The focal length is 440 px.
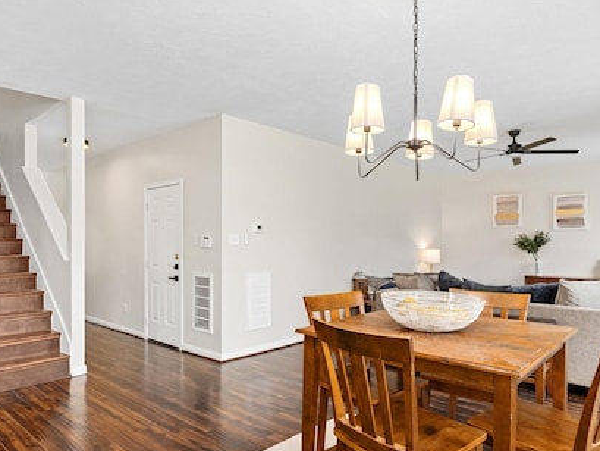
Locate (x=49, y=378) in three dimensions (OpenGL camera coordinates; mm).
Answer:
(-2300, -1406, -3976)

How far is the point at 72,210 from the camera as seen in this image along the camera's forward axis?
4.20 meters

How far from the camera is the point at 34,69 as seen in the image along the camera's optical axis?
3599 mm

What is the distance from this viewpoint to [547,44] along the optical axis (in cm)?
301

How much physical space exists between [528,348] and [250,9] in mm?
2317

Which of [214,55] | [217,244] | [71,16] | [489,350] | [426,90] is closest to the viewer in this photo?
[489,350]

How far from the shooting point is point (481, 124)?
2.50 metres

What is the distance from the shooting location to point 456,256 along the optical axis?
27.4 ft

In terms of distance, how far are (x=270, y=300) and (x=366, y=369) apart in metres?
3.71

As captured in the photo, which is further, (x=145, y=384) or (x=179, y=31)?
(x=145, y=384)

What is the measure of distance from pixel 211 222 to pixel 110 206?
2.47 m

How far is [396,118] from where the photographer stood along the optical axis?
473 cm

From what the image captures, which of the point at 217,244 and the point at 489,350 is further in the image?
the point at 217,244

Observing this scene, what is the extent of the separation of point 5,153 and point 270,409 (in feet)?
15.8

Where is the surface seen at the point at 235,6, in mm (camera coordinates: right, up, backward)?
(-371, 1256, -2603)

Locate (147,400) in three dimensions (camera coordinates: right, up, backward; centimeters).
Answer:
(-123, -141, -347)

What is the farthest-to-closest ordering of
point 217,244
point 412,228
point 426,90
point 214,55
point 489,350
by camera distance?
point 412,228
point 217,244
point 426,90
point 214,55
point 489,350

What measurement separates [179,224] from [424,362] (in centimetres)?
410

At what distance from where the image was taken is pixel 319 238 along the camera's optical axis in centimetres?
580

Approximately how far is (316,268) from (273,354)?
1335mm

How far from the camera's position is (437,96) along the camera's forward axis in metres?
4.00

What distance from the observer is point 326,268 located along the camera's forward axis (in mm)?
5889
